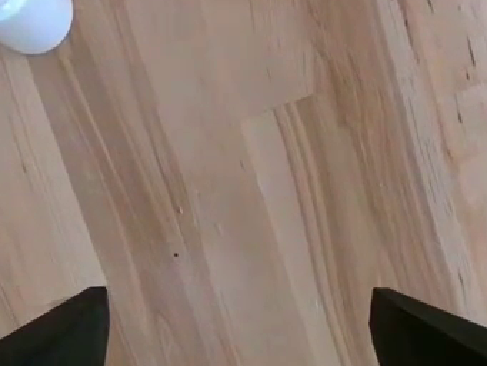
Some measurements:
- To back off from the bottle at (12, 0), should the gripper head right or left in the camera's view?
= right
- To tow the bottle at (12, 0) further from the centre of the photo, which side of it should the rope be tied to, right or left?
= left
